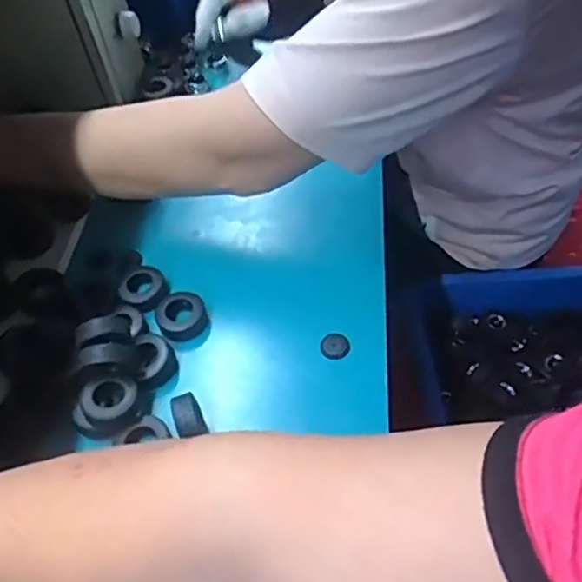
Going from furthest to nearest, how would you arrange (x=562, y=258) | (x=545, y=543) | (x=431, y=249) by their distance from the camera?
(x=562, y=258) > (x=431, y=249) > (x=545, y=543)

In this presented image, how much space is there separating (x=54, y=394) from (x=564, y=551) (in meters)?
0.349

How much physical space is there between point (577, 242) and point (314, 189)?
52.8 cm

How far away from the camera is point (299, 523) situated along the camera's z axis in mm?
231

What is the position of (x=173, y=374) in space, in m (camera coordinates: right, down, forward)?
(-0.086, 0.061, 0.453)

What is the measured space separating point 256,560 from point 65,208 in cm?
42.0

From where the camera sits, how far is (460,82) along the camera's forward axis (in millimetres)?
421

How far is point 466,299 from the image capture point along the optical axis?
2.456 ft

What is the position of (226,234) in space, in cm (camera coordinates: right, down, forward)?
(-6.2, -5.5, 59.6)

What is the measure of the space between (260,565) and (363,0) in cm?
33.6

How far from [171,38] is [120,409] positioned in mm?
507

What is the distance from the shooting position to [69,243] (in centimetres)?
54.5

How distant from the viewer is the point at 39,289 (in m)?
0.502

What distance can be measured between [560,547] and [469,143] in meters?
0.467

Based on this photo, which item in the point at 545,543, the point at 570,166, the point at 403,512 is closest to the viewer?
the point at 545,543

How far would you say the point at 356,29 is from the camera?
397 mm

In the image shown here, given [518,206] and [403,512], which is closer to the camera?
[403,512]

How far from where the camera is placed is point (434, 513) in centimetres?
21.2

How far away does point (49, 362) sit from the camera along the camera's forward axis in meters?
0.443

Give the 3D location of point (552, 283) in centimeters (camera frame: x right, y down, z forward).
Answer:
(31.5, -0.9, 74.8)

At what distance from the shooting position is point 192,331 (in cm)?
46.8

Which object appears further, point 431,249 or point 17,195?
point 431,249

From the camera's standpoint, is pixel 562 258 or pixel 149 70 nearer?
pixel 149 70
